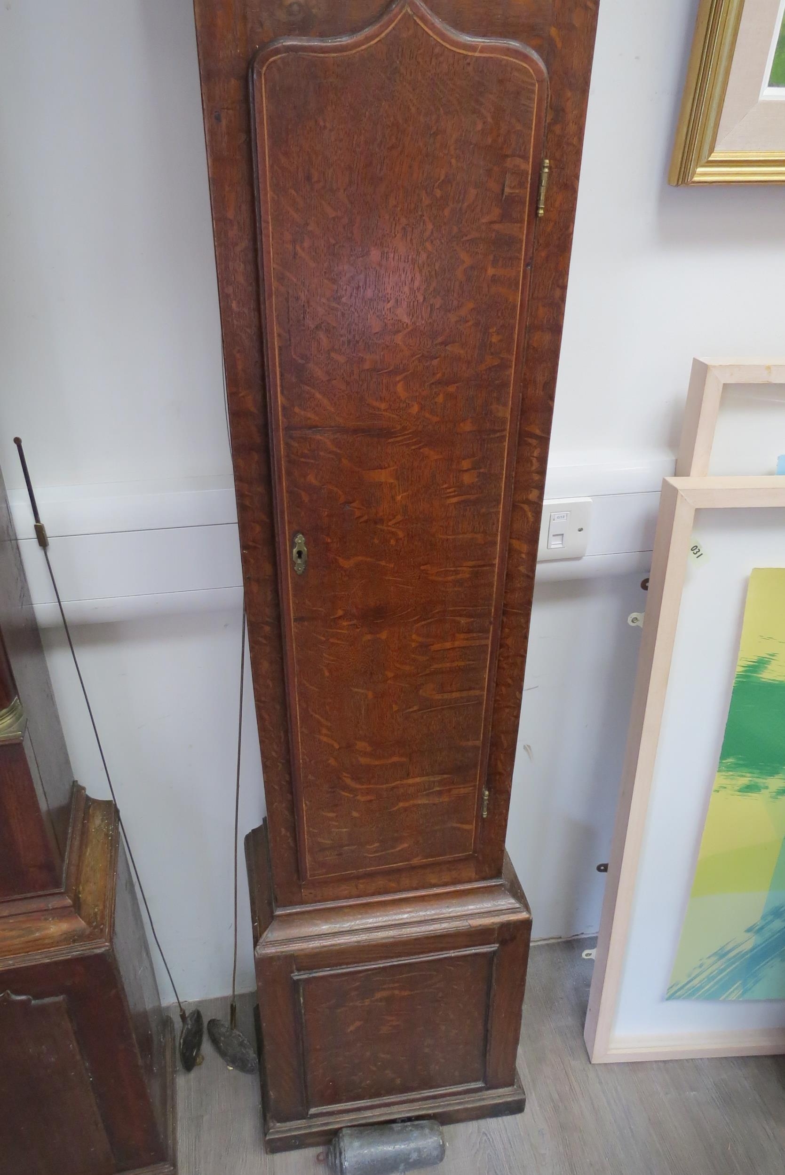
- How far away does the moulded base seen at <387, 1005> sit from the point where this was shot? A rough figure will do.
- Roughly 165 centimeters.
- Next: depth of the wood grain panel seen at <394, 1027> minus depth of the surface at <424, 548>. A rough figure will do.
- The gap is 34 centimeters.
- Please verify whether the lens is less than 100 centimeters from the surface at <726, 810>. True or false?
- False
